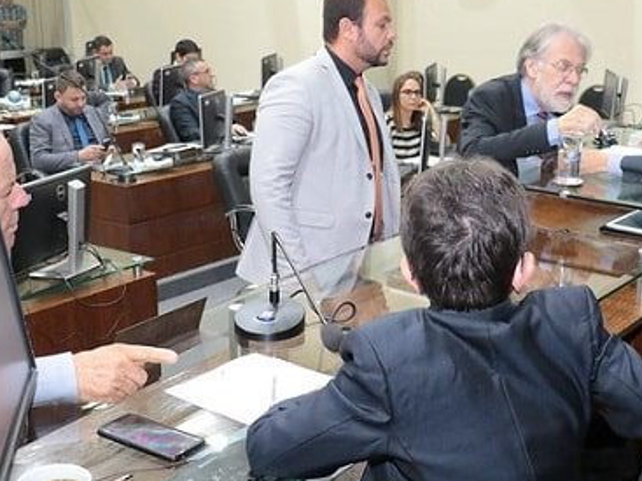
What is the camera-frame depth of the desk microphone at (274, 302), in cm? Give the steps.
Edges: (279, 242), (236, 331)
Actual span parallel to the image plane ≈ 19.4 cm
Apparent span = √((279 - 236)² + (331 - 242)²) = 99 px
Focal length ≈ 870 px
Distance from the camera = focal length · actual span / apparent span = 870 · 19.4 / 99 = 170.5 cm
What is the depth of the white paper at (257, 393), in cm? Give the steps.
Edges: (165, 391), (332, 377)
Actual span parallel to the image plane ≈ 29.2 cm
Apparent span = √((332 - 165)² + (391 - 377)²) = 168 px
Distance from the camera = focal length · actual span / apparent span = 870 · 29.2 / 168 = 151.2 cm
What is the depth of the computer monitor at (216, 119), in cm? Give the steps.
Edges: (215, 90), (216, 148)
Actual span parallel to the image plane ≈ 33.1 cm
Apparent span = √((216 - 215)² + (148 - 90)²) = 58 px
Distance from the camera = focal length · actual span / apparent span = 870 · 33.1 / 58 = 496.5 cm
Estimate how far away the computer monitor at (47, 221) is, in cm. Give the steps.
Edges: (91, 169), (18, 276)
Actual span parallel to the image plane ≈ 41.3 cm
Apparent span = √((91 - 18)² + (276 - 169)²) = 130 px
Distance from the camera = focal length · actual span / apparent span = 870 · 41.3 / 130 = 276.4 cm
